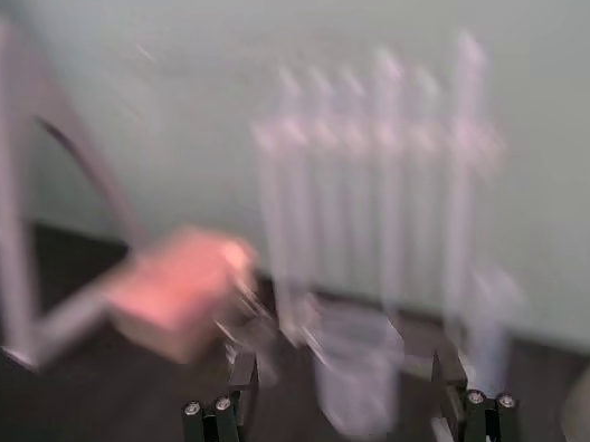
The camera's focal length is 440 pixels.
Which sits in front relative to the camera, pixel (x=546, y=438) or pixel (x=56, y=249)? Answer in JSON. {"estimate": "pixel (x=546, y=438)"}
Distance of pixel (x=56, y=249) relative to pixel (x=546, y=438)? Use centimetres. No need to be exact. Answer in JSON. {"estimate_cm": 55}
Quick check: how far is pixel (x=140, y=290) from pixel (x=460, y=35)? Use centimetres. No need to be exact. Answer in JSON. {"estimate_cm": 45}
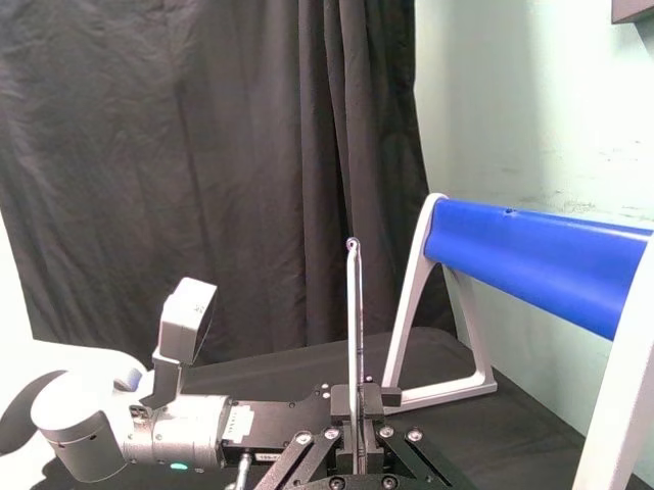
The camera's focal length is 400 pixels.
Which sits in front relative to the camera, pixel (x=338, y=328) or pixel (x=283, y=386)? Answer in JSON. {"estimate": "pixel (x=283, y=386)"}
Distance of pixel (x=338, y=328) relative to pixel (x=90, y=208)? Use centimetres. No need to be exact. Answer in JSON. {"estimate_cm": 85}
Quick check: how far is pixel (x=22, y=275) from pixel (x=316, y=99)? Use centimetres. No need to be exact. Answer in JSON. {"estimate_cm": 111}
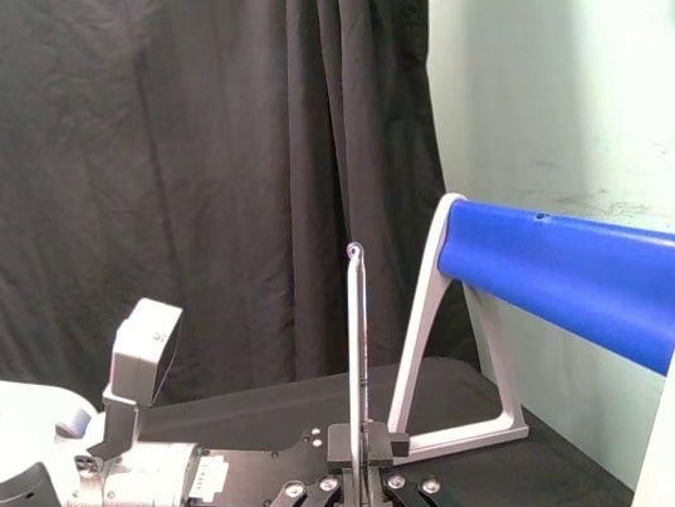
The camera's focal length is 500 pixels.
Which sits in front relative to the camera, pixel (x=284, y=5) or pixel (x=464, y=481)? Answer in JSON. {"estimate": "pixel (x=464, y=481)"}
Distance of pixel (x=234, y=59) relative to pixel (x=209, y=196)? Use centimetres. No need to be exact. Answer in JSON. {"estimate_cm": 31}
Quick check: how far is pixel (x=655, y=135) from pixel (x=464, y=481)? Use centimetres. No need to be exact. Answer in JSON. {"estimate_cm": 54}
